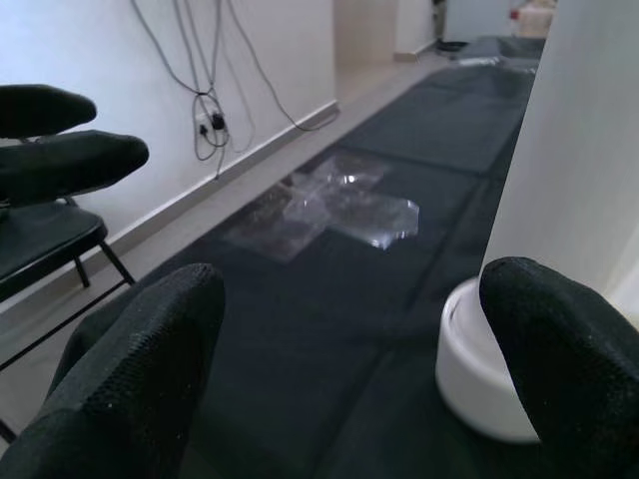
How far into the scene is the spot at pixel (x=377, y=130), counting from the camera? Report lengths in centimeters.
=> 36.9 cm
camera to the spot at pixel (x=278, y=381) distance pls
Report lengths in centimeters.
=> 16.9 cm
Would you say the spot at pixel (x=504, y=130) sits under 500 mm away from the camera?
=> yes
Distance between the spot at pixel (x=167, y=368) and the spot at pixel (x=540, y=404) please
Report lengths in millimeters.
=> 68 mm
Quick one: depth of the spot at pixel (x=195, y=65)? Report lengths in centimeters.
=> 137.5 cm
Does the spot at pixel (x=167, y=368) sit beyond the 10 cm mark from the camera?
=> no
